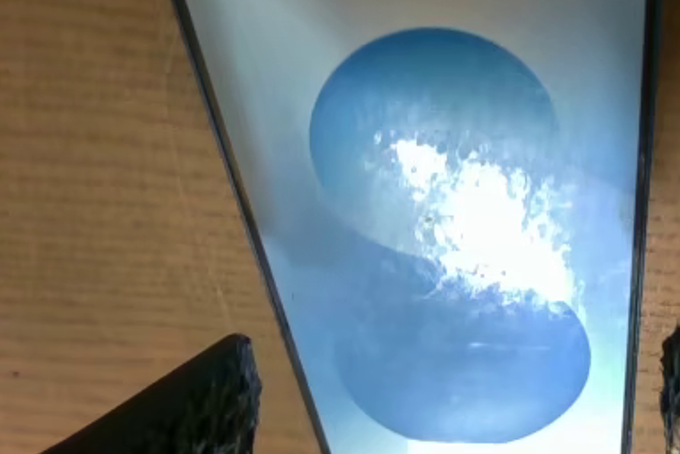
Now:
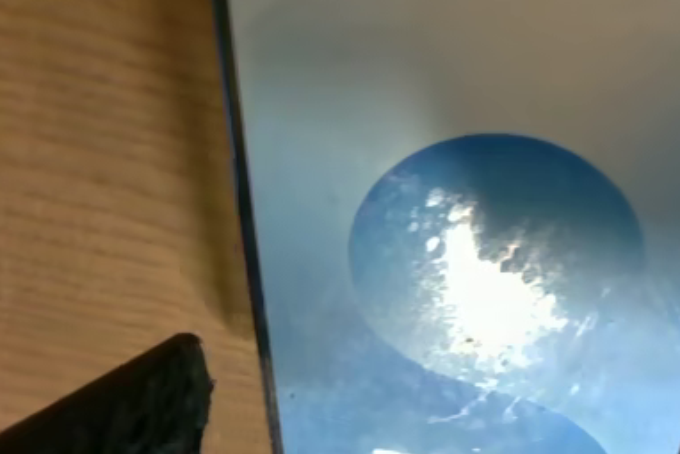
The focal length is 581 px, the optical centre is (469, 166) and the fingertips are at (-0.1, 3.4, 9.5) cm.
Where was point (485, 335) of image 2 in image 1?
[440, 213]
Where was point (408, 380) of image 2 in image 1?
[385, 265]
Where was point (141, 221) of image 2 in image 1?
[135, 169]
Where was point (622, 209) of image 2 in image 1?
[526, 76]
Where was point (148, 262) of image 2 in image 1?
[148, 205]
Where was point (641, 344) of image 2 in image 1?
[573, 199]
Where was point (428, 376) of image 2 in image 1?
[401, 259]
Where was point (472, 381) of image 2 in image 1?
[439, 257]
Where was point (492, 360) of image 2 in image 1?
[452, 235]
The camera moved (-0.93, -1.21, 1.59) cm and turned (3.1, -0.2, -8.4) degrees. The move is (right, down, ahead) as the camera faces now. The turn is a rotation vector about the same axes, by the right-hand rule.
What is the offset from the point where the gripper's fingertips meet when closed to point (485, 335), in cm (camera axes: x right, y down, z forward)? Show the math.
In image 1: (440, 213)
Lens distortion: small
Without the rotation = (440, 213) rotated by (-3.1, 0.2, 8.4) degrees = (433, 240)
Parallax in y = 240 - 335 = -95 px
Pixels from centre = 240 - 166 = 74 px
Depth = (focal length * move down - pixels from centre * move ahead) / parallax = (581 * (-1.21) - 74 * 1.59) / (-95) = (-703.01 - 117.66) / (-95) = -820.67 / (-95) = 8.6 cm
Right of the camera = (x - centre x) * depth / focal length = (485 - 469) * 8.6 / 581 = 0.2 cm
Down from the camera = (y - centre y) * depth / focal length = (335 - 166) * 8.6 / 581 = 2.5 cm
From the fingertips = (right, down, depth) - fingertips = (0.2, 2.5, 8.6) - (-0.1, 3.4, 9.5) = (0.3, -0.9, -0.9) cm
If I closed now, would that point be between the fingertips? maybe
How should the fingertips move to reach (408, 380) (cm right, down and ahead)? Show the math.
In image 1: (385, 265)
Lens distortion: small
Without the rotation = (385, 265) rotated by (-3.1, 0.2, 8.4) degrees = (370, 284)
Parallax in y = 284 - 380 = -96 px
Pixels from centre = 284 - 166 = 118 px
Depth = (focal length * move down - pixels from centre * move ahead) / parallax = (581 * (-1.21) - 118 * 1.59) / (-96) = (-703.01 - 187.62) / (-96) = -890.63 / (-96) = 9.3 cm
Right of the camera = (x - centre x) * depth / focal length = (408 - 469) * 9.3 / 581 = -1.0 cm
Down from the camera = (y - centre y) * depth / focal length = (380 - 166) * 9.3 / 581 = 3.4 cm
From the fingertips = (right, down, depth) - fingertips = (-1.0, 3.4, 9.3) - (-0.1, 3.4, 9.5) = (-0.9, 0.0, -0.2) cm
If I closed now, would that point be between the fingertips? yes
